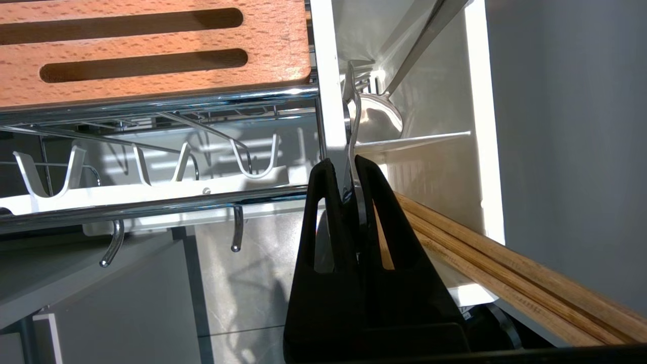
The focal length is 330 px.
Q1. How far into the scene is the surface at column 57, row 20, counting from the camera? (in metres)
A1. That's 0.136 m.

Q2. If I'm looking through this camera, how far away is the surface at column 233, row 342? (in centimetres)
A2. That's 71.1 cm.

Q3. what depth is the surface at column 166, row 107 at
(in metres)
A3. Around 0.149 m.

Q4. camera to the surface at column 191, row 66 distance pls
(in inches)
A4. Looks like 5.7 in.

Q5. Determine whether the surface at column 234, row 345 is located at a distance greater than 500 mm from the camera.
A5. Yes

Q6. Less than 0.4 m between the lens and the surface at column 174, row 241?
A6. No

